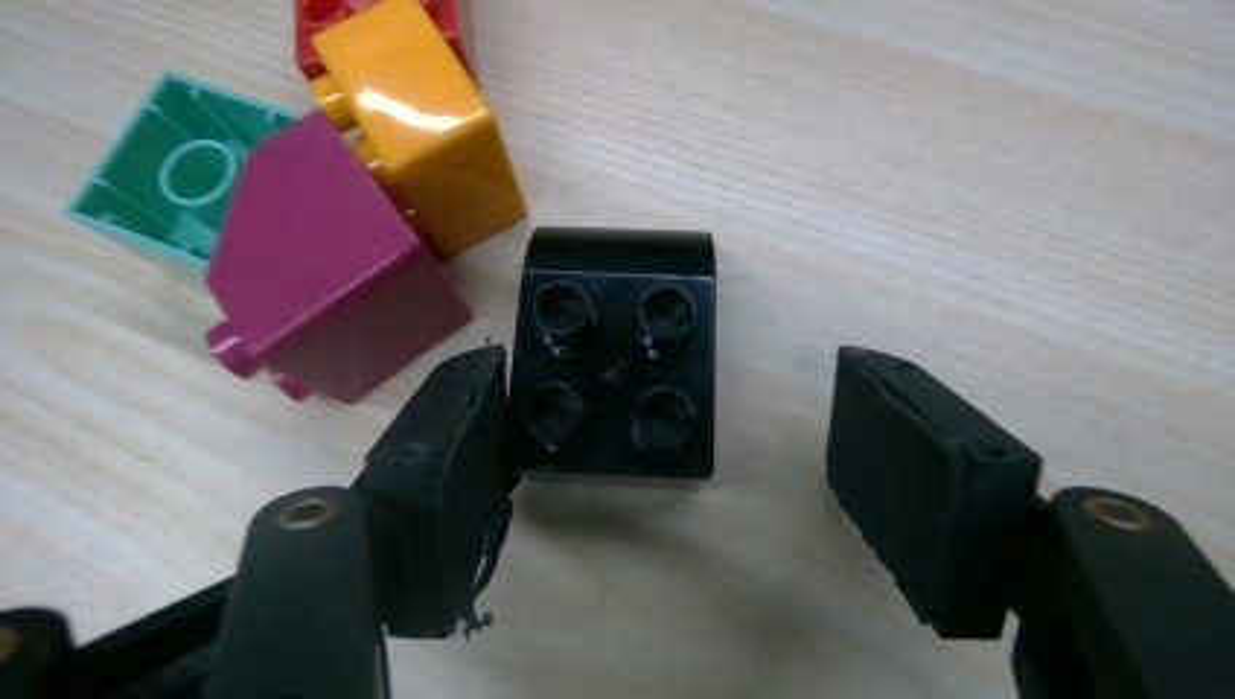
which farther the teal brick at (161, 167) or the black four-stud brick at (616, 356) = The teal brick.
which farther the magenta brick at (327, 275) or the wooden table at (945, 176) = The wooden table.
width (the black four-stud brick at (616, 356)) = 2.9 cm.
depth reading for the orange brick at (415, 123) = 10.0 cm.
